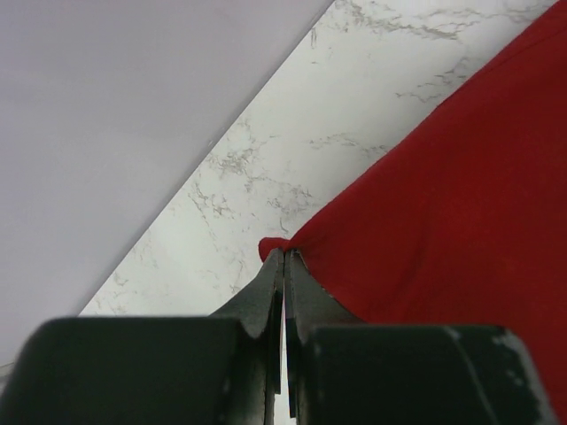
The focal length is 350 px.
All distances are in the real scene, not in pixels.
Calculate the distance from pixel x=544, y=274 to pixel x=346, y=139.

16.3 centimeters.

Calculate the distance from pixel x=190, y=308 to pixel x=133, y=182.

12.8 centimeters.

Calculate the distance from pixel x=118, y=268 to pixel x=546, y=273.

37.7 centimeters.

